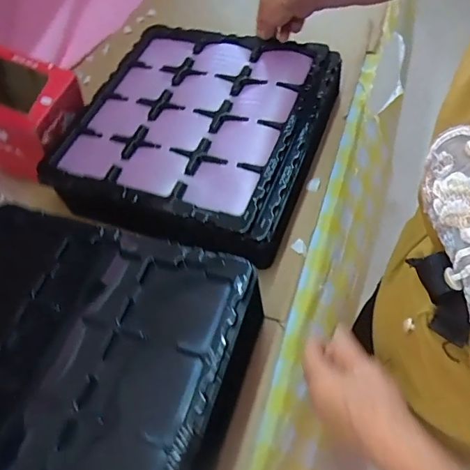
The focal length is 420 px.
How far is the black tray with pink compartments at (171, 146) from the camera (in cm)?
65.0
